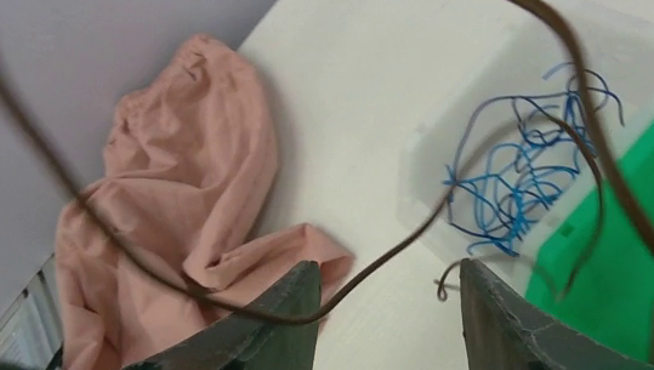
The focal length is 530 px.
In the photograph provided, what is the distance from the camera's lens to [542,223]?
0.26 metres

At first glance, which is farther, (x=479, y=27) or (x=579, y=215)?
(x=479, y=27)

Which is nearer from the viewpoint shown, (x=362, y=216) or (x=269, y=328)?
(x=269, y=328)

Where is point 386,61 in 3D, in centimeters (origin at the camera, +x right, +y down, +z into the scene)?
(5.9, -11.9, 50.7)

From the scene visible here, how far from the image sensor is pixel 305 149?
51.7cm

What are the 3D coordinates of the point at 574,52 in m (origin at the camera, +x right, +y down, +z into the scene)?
(0.168, -0.090, 0.340)

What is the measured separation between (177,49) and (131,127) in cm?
12.3

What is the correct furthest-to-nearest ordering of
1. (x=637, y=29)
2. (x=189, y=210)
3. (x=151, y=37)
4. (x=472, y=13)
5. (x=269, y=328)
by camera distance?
1. (x=151, y=37)
2. (x=189, y=210)
3. (x=472, y=13)
4. (x=637, y=29)
5. (x=269, y=328)

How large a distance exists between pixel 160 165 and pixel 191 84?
10.8cm

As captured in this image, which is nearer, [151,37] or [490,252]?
[490,252]

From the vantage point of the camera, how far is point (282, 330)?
99 millimetres

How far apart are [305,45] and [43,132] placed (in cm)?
31.9

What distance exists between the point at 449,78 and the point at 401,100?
0.157 feet

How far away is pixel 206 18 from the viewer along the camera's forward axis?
0.69 metres

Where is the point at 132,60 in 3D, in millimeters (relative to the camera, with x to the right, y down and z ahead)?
(-227, -148, 663)

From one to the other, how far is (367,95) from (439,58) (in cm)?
7.7

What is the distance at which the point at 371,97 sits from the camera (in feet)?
1.63

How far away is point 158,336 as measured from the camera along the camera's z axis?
1.504 ft

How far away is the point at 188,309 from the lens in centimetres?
45.4

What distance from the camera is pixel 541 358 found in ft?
0.24

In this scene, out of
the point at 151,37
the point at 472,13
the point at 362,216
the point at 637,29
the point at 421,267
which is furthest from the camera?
the point at 151,37

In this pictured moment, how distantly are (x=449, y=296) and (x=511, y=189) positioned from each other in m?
0.09

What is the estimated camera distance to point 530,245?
10.13 inches
